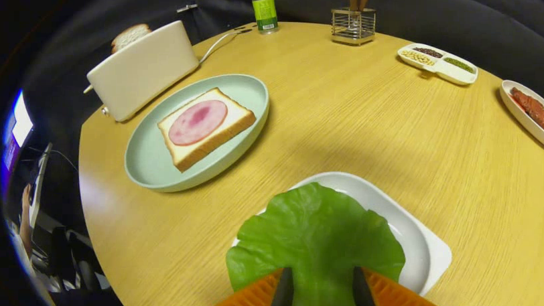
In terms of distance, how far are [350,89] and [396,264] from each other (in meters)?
0.265

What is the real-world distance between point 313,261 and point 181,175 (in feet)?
0.585

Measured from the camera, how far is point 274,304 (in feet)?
0.287

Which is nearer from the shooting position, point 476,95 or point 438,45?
point 476,95

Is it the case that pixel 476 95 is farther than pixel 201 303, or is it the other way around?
pixel 476 95

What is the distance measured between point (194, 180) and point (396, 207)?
182 millimetres

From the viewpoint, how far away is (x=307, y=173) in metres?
0.209

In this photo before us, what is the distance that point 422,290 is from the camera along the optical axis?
0.097 meters

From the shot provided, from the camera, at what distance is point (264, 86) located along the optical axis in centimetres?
26.1

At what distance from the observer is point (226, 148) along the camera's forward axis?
25.0 centimetres

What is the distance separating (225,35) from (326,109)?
1.704 ft

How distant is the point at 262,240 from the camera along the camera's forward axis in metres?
0.153

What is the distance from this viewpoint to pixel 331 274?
12.3 centimetres

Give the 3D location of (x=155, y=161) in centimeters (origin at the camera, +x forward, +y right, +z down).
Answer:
(26.2, -15.5, 0.5)

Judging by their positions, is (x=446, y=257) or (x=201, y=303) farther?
(x=201, y=303)

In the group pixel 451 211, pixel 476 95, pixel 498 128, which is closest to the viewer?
pixel 451 211

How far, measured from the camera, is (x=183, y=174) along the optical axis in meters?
0.238

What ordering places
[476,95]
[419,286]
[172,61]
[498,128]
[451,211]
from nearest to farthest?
[419,286] < [451,211] < [498,128] < [476,95] < [172,61]

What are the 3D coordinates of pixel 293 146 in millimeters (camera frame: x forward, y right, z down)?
(237, 22, -8)

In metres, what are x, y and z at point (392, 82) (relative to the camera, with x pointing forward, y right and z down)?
(0.288, 0.176, -0.133)

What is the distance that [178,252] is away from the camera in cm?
18.3

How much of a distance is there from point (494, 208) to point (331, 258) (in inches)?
6.94

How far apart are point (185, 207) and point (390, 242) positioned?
201 millimetres
